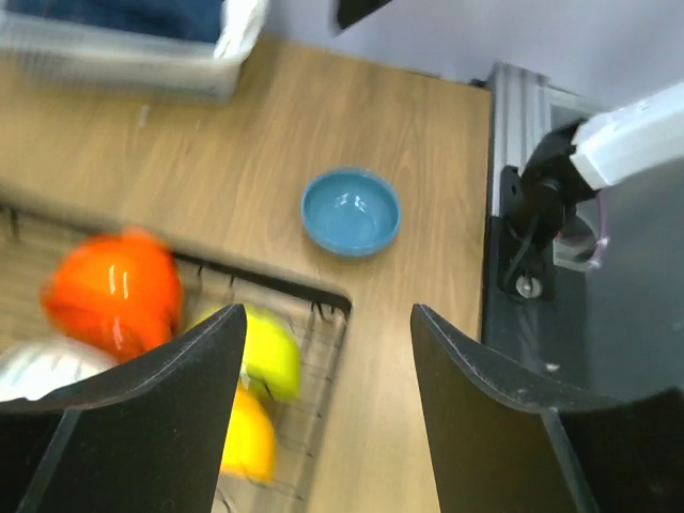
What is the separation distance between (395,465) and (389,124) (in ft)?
1.48

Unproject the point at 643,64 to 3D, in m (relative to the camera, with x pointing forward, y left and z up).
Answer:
(0.650, -0.470, 0.309)

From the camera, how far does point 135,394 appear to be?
0.07m

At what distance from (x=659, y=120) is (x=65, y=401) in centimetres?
44.2

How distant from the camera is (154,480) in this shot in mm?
79

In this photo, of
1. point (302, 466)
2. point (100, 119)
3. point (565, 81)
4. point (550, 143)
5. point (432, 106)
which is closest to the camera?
point (302, 466)

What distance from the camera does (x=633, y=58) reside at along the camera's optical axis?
25.40 inches

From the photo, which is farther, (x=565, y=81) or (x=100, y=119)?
(x=565, y=81)

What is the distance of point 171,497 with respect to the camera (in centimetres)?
8.7

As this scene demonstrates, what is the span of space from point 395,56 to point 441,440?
2.418 feet

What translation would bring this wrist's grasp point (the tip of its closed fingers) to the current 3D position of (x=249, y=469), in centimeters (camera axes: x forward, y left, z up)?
(17.0, 6.7, -14.1)

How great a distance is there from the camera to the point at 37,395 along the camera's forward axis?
293 millimetres

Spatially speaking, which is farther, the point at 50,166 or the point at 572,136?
the point at 50,166

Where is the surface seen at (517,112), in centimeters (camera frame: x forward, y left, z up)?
(64.7, -26.9, 23.2)

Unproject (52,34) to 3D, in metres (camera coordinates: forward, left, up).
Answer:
(0.459, 0.324, 0.251)

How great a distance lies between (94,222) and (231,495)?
0.34 m

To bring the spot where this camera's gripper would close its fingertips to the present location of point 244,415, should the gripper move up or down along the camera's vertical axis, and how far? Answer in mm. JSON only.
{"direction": "down", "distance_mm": 100}

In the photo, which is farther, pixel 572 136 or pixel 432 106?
pixel 432 106

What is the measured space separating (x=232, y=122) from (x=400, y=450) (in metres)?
0.47

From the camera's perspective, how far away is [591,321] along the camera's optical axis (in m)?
0.50

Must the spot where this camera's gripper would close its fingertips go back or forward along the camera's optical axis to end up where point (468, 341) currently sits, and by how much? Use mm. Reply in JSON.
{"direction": "back", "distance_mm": 43}

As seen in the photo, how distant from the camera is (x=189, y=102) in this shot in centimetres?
58.3

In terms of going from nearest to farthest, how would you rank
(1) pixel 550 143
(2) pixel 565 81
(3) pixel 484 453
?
(3) pixel 484 453 → (1) pixel 550 143 → (2) pixel 565 81

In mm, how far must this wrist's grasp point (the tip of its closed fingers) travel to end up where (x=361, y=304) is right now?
334

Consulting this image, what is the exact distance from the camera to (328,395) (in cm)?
42.8

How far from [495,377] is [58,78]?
2.184ft

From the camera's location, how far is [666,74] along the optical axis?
0.66m
